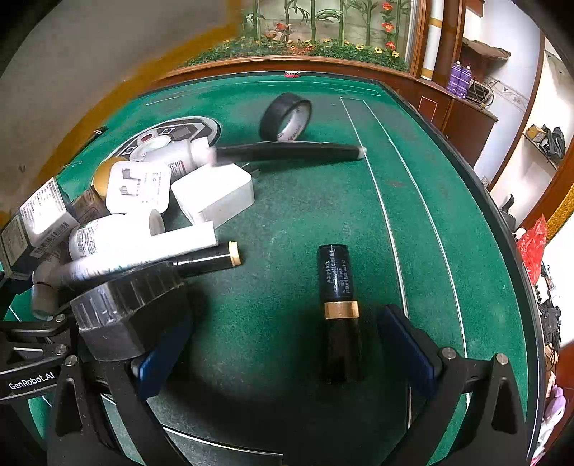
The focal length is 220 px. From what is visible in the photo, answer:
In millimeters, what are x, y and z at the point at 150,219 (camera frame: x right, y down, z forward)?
(-91, -14, 128)

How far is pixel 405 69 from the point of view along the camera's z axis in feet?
2.684

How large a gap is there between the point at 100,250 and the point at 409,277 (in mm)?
216

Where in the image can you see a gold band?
(339, 308)

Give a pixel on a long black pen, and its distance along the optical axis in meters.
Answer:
(287, 152), 0.184 meters

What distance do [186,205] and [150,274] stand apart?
0.068m

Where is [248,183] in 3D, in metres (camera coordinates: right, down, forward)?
(-0.027, -0.042, 0.156)

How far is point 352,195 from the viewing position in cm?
18.0

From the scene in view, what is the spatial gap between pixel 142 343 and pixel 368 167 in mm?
228

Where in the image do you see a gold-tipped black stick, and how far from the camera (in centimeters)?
(211, 258), 12.8 centimeters

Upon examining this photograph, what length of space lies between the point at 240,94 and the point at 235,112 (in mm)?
113

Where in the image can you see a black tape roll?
[285,116]

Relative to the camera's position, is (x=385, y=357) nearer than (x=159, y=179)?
Yes

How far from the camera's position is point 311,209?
17.0 centimetres

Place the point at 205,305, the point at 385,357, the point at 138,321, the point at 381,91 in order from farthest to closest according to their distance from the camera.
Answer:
the point at 381,91 → the point at 205,305 → the point at 385,357 → the point at 138,321

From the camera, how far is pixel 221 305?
0.409 feet

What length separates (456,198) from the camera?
184 millimetres

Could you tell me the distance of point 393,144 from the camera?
241 millimetres

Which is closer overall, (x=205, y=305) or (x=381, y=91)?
(x=205, y=305)

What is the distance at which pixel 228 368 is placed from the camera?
10.3cm

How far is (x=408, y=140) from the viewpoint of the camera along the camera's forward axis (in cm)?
25.2
